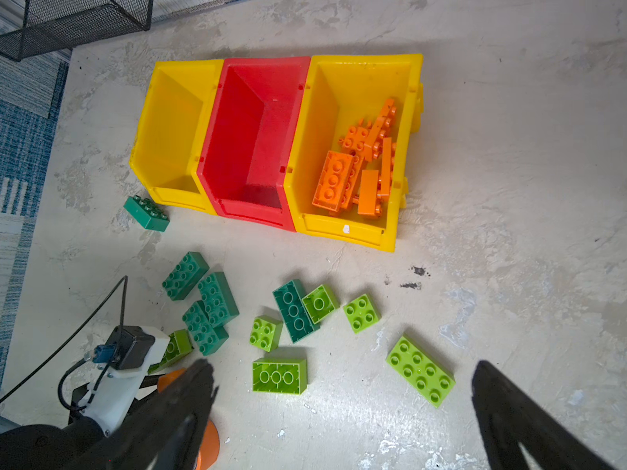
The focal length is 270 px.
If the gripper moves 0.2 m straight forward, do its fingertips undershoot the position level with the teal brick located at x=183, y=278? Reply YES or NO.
YES.

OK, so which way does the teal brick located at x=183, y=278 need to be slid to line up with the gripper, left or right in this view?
Right.

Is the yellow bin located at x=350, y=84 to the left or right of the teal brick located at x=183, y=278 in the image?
Right.

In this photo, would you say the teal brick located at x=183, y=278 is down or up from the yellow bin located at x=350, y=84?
Down.

